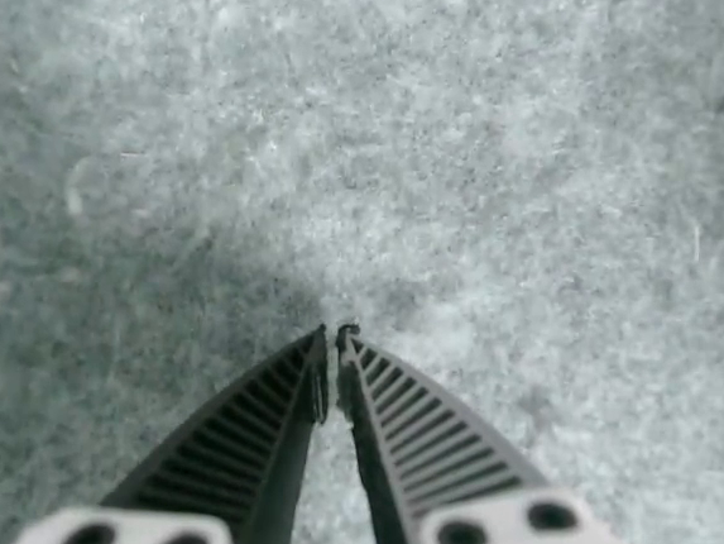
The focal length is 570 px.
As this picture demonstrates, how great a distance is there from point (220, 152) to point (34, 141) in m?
0.04

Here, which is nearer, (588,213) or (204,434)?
(204,434)

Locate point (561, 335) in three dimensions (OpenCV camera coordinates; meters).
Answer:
(0.048, 0.015, 0.137)

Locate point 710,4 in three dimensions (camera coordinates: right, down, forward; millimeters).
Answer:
(88, -67, 143)

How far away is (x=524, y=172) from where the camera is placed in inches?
5.42

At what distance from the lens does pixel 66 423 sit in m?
0.13

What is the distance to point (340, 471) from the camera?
13.0 centimetres

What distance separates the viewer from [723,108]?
0.14 m

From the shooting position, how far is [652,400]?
0.452 feet

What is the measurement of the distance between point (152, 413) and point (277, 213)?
0.174 feet

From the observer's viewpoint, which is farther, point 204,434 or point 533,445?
point 533,445

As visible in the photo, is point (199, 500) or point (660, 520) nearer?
point (199, 500)

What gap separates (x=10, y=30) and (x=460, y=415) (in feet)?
0.42

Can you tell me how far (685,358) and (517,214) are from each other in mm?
53

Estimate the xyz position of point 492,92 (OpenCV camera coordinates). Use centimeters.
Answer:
(3.2, -4.3, 13.8)

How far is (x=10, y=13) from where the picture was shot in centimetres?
12.9

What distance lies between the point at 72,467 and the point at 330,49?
11.2 cm

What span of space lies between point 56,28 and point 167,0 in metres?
0.03

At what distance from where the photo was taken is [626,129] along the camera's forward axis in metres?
0.14

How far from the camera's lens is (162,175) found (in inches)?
5.17

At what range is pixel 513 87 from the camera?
0.454ft
